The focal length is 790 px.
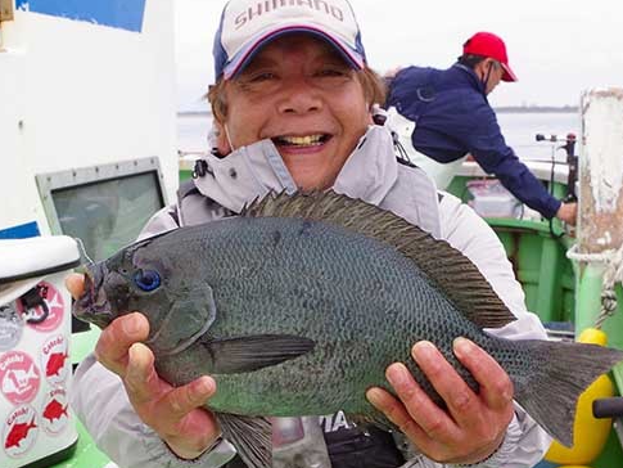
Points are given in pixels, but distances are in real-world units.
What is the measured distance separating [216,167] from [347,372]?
72cm

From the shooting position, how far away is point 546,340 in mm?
1555

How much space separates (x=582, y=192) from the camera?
4846 millimetres

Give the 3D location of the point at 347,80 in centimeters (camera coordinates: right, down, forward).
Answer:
(9, -38, 192)

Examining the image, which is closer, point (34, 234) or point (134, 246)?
point (134, 246)

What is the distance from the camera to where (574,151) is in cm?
753

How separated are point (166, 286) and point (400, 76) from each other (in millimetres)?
6183

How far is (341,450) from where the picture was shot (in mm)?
1887

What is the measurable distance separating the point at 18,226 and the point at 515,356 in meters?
2.42

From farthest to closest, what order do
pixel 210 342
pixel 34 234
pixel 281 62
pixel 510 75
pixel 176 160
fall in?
pixel 510 75 > pixel 176 160 > pixel 34 234 > pixel 281 62 > pixel 210 342

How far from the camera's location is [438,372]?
139 cm

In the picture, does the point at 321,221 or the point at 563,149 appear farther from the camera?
the point at 563,149

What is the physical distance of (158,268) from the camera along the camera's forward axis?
1433mm

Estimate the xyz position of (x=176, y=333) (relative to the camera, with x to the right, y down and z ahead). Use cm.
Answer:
(-24, 18, 140)

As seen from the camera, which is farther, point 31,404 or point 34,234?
point 34,234

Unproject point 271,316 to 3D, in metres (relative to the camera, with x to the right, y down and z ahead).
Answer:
(-0.07, 0.15, 1.39)

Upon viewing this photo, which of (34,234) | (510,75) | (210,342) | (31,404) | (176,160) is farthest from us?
(510,75)

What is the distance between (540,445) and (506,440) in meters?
0.14

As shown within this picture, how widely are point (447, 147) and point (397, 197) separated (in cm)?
502

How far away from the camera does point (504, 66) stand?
7.07 meters

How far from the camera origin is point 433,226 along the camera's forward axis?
1904mm

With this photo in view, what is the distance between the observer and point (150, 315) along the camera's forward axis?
1.41 metres

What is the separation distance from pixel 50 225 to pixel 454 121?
4086mm
